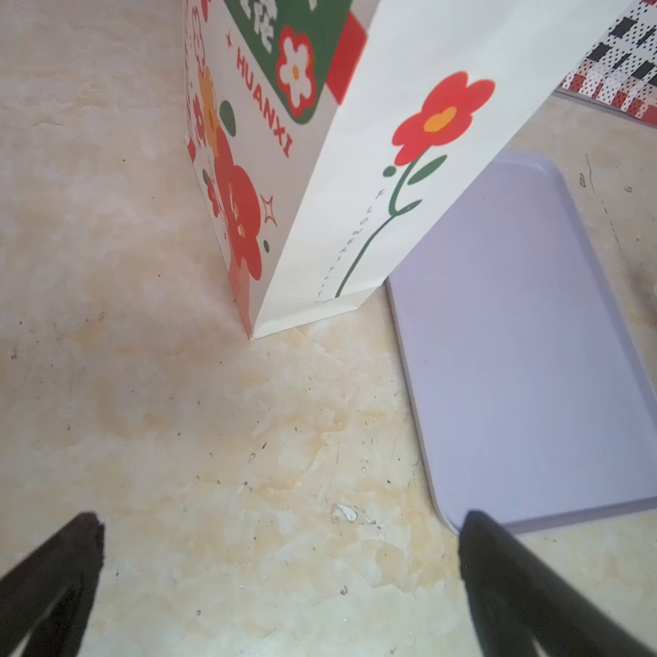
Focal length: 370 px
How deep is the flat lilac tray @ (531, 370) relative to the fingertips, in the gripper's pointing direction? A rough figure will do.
0.24 m.
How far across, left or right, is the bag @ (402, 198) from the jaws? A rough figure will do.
Right 0.06 m.
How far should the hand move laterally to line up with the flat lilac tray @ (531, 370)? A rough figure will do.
Right 0.25 m.
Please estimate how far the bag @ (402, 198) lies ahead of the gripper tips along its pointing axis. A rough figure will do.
0.13 m.
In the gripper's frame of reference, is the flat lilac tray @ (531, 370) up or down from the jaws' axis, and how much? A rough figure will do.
Down 0.11 m.
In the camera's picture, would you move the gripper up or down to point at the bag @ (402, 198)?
Up.
